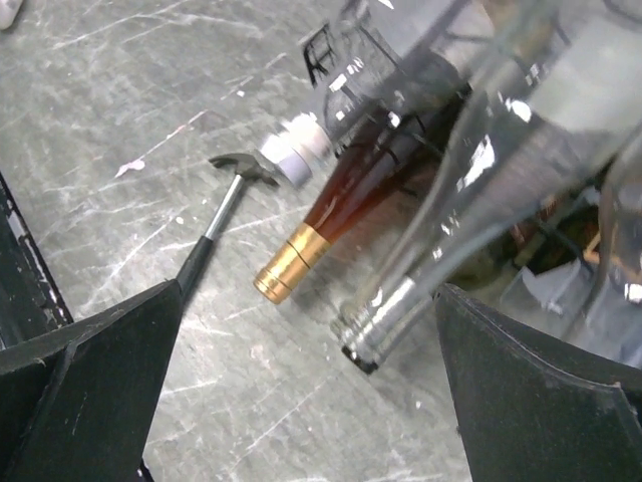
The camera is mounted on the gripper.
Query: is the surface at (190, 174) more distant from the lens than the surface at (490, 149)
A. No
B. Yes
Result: B
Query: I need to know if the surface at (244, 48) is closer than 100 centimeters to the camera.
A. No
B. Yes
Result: B
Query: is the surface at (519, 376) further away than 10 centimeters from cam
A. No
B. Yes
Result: A
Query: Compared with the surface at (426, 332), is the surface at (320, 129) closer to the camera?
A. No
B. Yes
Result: B
